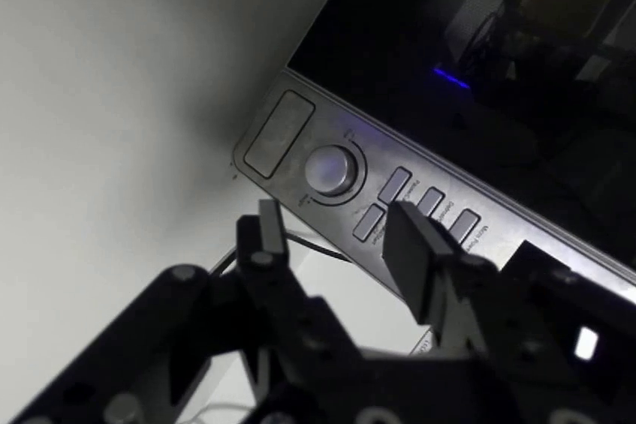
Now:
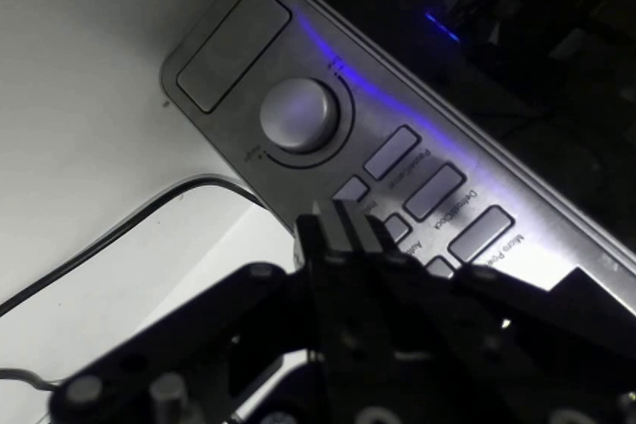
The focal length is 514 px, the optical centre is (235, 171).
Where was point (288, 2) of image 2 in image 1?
[312, 99]
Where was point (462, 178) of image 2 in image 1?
[443, 195]
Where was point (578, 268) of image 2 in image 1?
[525, 240]
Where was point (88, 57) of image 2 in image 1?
[185, 153]
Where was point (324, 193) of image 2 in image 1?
[355, 220]
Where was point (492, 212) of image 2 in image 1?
[465, 213]
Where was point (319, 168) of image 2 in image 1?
[349, 203]
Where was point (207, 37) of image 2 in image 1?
[260, 128]
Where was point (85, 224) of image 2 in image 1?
hidden
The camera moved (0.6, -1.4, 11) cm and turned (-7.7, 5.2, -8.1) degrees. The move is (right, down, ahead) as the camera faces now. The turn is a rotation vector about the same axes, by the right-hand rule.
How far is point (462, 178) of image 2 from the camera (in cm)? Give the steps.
Same point in image 1: (443, 195)
Lens distortion: small
Corrected for the turn = (443, 195) rotated by (7.7, -5.2, 8.1) degrees = (390, 151)
Disparity in x = 390 − 462 = -72 px
Pixels from centre = 390 − 235 = 155 px
Depth = (focal length × move right − pixels from centre × move ahead) / disparity = (514 × 0.6 − 155 × 11) / (-72) = (308.4 − 1705) / (-72) = -1396.6 / (-72) = 19.4 cm
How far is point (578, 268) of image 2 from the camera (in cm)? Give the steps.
Same point in image 1: (525, 240)
Lens distortion: small
Corrected for the turn = (525, 240) rotated by (7.7, -5.2, 8.1) degrees = (456, 204)
Disparity in x = 456 − 578 = -122 px
Pixels from centre = 456 − 235 = 221 px
Depth = (focal length × move right − pixels from centre × move ahead) / disparity = (514 × 0.6 − 221 × 11) / (-122) = (308.4 − 2431) / (-122) = -2122.6 / (-122) = 17.4 cm
